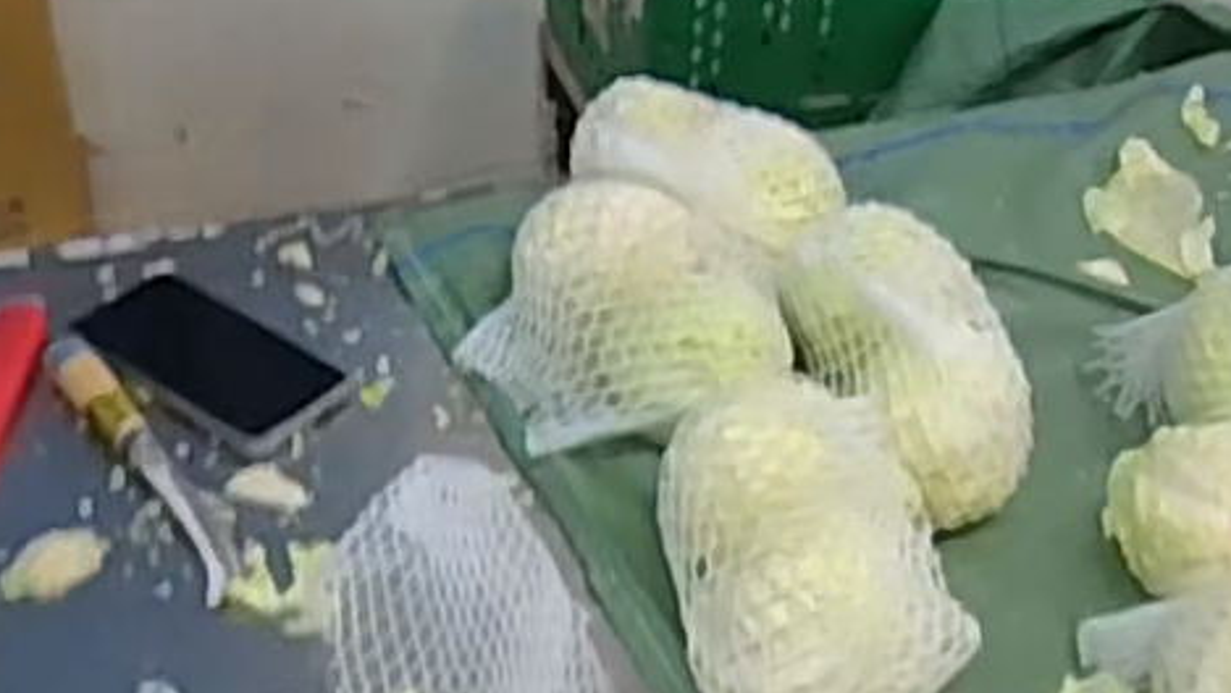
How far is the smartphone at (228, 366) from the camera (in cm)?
95.1
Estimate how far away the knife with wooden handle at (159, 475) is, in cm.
88.9
